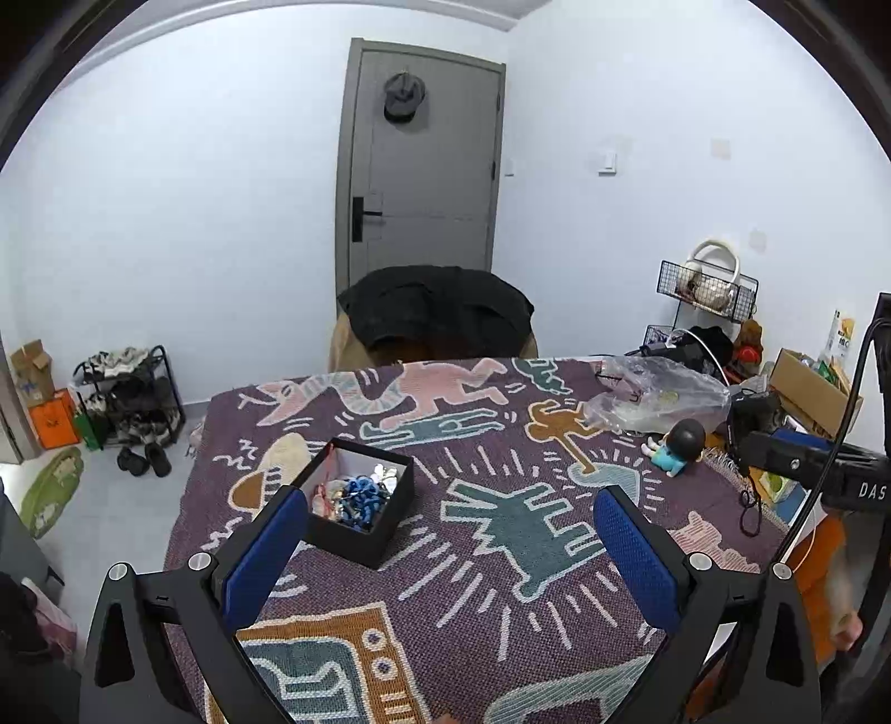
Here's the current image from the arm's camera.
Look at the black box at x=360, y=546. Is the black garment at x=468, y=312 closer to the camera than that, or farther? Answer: Farther.
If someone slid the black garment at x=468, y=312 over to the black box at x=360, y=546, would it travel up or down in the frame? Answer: Down.
